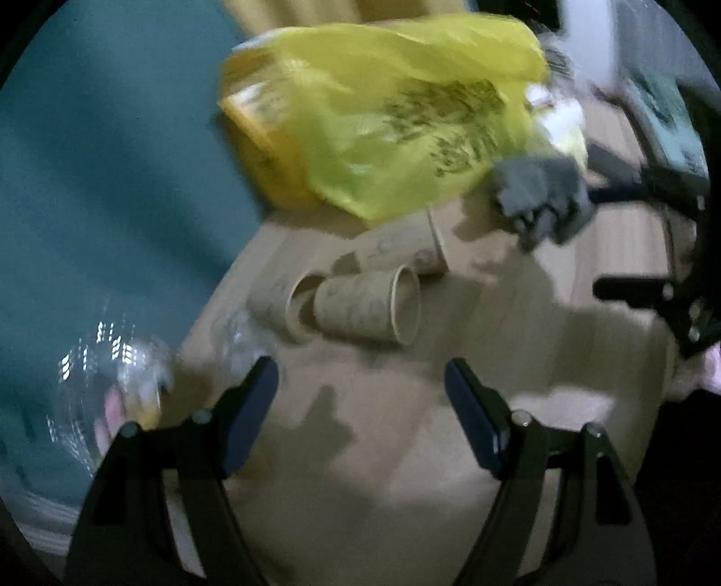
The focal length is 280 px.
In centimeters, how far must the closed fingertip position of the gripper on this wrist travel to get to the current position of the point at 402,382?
13.1

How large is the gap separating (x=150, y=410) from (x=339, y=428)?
9.04 inches

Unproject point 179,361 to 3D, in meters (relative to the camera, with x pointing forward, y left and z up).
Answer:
(0.284, 0.228, -0.085)

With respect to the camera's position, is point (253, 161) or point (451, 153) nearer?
point (451, 153)

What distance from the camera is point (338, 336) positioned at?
29.0 centimetres

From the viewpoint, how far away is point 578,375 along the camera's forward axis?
7.50 inches

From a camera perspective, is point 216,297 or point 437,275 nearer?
point 437,275

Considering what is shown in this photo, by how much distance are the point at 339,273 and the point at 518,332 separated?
210mm

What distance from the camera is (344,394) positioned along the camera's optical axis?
0.257 metres

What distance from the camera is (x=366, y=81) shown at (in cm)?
21.8

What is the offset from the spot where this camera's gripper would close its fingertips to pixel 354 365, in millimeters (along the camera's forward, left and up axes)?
(138, 7, -37)

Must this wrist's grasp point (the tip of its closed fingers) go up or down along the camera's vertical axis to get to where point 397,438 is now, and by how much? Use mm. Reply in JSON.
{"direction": "down", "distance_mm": 95}

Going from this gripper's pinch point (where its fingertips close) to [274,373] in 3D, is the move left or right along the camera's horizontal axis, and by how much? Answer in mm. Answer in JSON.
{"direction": "left", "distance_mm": 37}

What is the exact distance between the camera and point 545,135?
0.791 ft

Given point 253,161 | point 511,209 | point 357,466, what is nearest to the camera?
point 357,466

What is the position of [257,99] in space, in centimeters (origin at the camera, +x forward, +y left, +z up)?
(26.0, 12.7, 23.8)

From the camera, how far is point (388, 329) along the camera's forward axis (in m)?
0.223

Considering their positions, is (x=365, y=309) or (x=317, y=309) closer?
(x=365, y=309)

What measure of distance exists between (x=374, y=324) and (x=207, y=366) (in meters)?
0.252

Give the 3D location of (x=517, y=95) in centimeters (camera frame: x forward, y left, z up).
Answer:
(23.8, -19.6, 24.8)

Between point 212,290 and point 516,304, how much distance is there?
0.432 m

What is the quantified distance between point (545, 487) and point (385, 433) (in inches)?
6.40

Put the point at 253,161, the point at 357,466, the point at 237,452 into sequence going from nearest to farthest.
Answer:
the point at 237,452
the point at 357,466
the point at 253,161

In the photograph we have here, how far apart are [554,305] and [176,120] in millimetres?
472

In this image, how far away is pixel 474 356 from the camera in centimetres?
23.6

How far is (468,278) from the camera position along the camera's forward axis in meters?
0.275

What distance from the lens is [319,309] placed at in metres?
0.253
